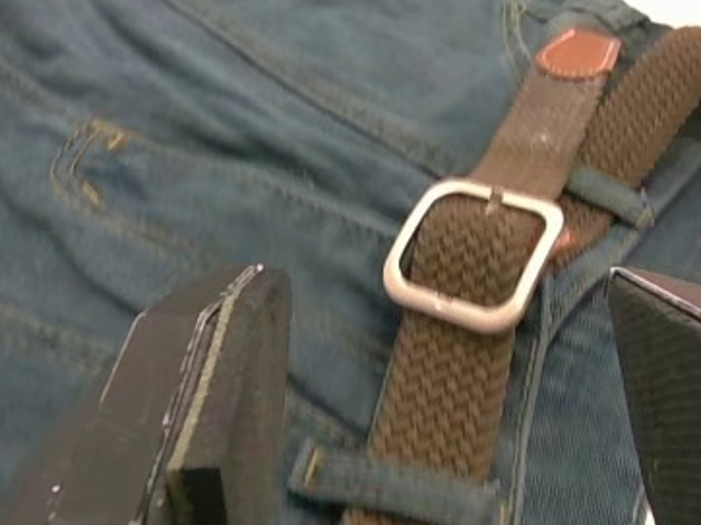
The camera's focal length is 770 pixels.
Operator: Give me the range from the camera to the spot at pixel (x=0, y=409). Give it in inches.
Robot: 7.8
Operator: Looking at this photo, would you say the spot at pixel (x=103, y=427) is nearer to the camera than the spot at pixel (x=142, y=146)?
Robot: Yes.
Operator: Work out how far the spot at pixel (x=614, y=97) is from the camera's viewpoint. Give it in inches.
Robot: 11.2
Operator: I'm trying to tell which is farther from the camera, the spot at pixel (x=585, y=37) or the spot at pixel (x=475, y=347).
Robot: spot at pixel (x=585, y=37)
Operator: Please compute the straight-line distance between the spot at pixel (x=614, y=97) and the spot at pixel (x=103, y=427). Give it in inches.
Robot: 10.4
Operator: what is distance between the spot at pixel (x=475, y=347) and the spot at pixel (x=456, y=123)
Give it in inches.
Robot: 4.8
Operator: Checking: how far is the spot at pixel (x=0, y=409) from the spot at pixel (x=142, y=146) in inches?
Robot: 4.1
